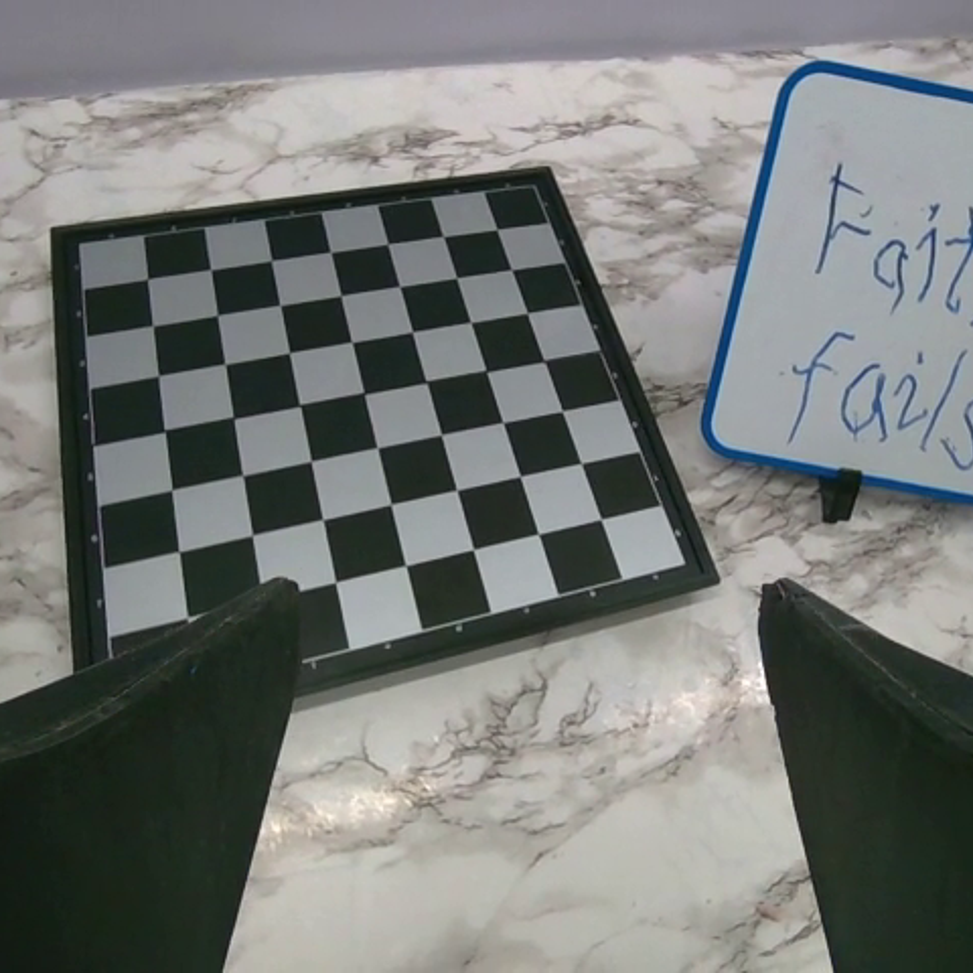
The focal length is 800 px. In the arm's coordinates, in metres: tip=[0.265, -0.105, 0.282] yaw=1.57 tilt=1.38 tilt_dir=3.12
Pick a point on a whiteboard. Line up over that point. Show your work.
Whiteboard: at (969, 319)
Going straight down, the gripper lands at: (486, 801)
Error right in the image ≈ 0.249 m
Error up in the image ≈ 0.239 m
Image right, in the arm's axes = (cos(yaw), sin(yaw)) = (cos(1.57), sin(1.57)) = (0.001, 1.000)
Image up, in the arm's axes = (-sin(yaw), cos(yaw)) = (-1.000, 0.001)
Move = error right × image right + error up × image up = 0.249 × (0.001, 1.000) + 0.239 × (-1.000, 0.001) = (-0.239, 0.249) m
Target = tip + move = (0.265, -0.105) + (-0.239, 0.249) = (0.026, 0.144) m
Length of the move = √((-0.239)² + 0.249²) = 0.345 m
Lined up already (within 0.02 m)? 0.345 ≥ 0.02, so no
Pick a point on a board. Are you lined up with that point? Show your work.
Board: at (365, 396)
Going straight down, the gripper lands at: (486, 801)
Error right in the image ≈ -0.080 m
Error up in the image ≈ 0.211 m
Image right, in the arm's axes = (cos(yaw), sin(yaw)) = (cos(1.57), sin(1.57)) = (0.001, 1.000)
Image up, in the arm's axes = (-sin(yaw), cos(yaw)) = (-1.000, 0.001)
Move = error right × image right + error up × image up = -0.080 × (0.001, 1.000) + 0.211 × (-1.000, 0.001) = (-0.211, -0.080) m
Target = tip + move = (0.265, -0.105) + (-0.211, -0.080) = (0.054, -0.185) m
Length of the move = √((-0.211)² + (-0.080)²) = 0.226 m
Lined up (within 0.02 m)? 0.226 ≥ 0.02, so no
